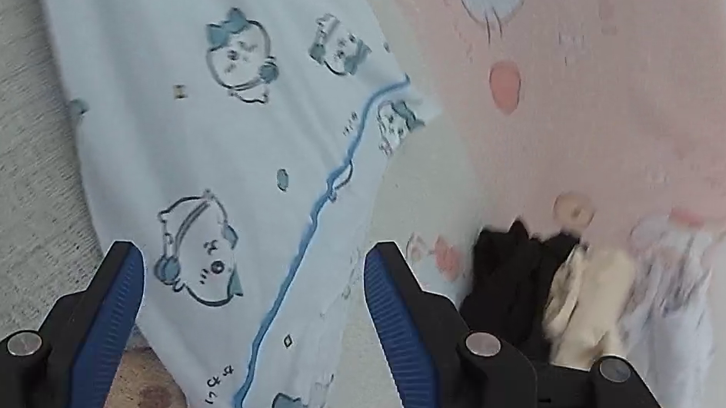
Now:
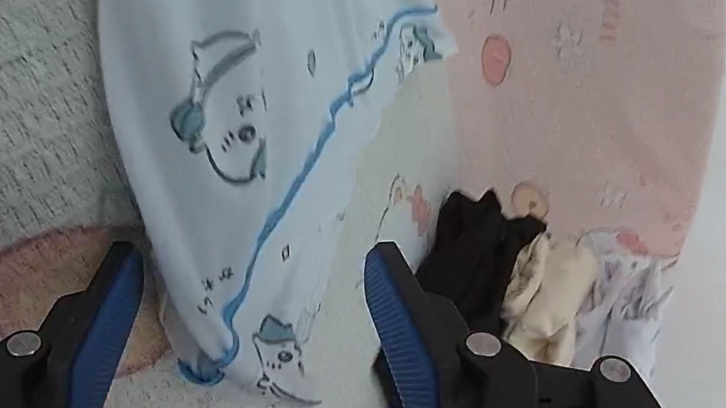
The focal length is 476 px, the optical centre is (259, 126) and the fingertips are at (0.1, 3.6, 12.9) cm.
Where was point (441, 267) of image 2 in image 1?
[478, 306]
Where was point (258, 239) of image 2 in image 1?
[257, 337]
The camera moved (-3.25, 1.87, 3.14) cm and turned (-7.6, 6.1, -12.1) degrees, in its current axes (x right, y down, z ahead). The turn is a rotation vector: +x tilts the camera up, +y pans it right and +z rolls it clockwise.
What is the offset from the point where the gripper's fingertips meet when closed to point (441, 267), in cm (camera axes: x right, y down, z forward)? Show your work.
In image 1: (478, 306)
Lens distortion: too large to triangulate
Depth by eye ≈ 34.5 cm
Right of the camera ≈ 14.4 cm
Down from the camera ≈ 11.2 cm
Offset = (right, down, depth) - fingertips = (14.4, 11.2, 34.5) - (0.1, 3.6, 12.9) = (14.3, 7.6, 21.6) cm
Would closing now pinch that exact spot? no
